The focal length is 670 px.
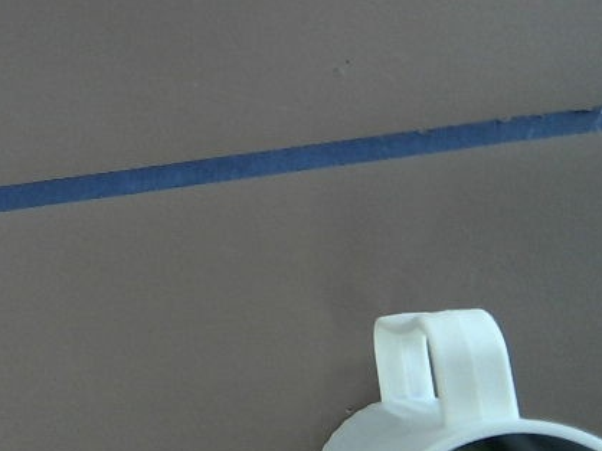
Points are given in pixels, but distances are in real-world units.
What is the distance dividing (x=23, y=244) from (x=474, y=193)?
172mm

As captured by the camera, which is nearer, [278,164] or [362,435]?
[362,435]

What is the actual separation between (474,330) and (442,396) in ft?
0.069

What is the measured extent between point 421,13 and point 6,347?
20.6 centimetres

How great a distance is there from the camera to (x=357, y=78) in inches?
10.49

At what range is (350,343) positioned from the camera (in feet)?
0.822

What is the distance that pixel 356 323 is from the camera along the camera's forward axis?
252 mm

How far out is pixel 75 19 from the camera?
0.851 feet

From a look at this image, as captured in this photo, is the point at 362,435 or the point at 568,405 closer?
the point at 362,435

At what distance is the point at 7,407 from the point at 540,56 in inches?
9.60

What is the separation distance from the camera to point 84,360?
24.0 centimetres

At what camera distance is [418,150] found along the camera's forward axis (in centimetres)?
26.4

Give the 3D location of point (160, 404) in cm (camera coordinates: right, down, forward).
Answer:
(-5.1, 6.5, 24.1)

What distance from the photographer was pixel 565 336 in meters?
0.259

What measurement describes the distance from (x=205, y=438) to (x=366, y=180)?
0.372ft

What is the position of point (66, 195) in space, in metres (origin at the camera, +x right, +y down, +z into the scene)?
(-0.089, -0.012, 0.249)

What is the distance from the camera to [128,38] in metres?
0.260

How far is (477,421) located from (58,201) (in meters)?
0.165

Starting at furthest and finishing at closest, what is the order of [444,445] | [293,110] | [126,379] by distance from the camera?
[293,110]
[126,379]
[444,445]

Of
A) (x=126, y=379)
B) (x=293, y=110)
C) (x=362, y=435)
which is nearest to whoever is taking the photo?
(x=362, y=435)

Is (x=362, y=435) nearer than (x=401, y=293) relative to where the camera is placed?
Yes

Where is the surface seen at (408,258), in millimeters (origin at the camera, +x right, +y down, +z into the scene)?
(40, 13, 257)

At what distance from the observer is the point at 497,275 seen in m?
0.260
